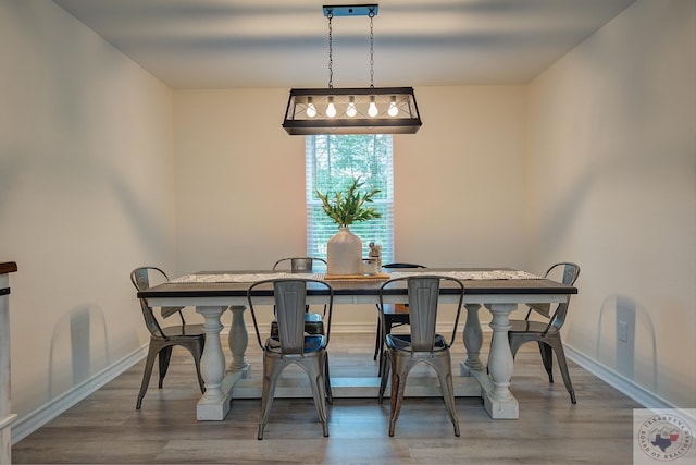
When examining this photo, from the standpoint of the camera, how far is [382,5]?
2945 mm

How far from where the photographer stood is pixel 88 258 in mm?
3236

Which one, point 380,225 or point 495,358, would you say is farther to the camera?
point 380,225

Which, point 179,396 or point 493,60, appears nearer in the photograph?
point 179,396

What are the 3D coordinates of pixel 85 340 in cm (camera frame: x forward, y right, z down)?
(319, -186, 76)

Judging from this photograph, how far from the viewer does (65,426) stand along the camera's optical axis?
2.68 metres

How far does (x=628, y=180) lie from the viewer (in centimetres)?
308

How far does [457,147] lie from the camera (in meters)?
4.77

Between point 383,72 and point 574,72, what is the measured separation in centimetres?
166

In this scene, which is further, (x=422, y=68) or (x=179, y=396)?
(x=422, y=68)

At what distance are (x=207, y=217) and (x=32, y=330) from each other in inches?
90.3

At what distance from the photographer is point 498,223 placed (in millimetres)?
4781

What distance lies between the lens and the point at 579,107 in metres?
3.71

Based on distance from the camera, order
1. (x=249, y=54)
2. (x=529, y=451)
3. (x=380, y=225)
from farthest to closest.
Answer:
(x=380, y=225) → (x=249, y=54) → (x=529, y=451)

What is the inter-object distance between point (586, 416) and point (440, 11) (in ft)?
8.98

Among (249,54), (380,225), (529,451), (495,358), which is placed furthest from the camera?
(380,225)

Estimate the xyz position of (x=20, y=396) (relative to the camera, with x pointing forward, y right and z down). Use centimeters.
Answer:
(253, -184, 92)

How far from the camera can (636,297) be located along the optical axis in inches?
117

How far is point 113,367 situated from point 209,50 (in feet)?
8.66

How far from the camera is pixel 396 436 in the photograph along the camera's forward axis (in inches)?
98.6

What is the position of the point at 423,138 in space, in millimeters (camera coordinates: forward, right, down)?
(4766, 799, -989)

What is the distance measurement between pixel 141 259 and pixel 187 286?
4.80 feet

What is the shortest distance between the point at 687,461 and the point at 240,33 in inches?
148
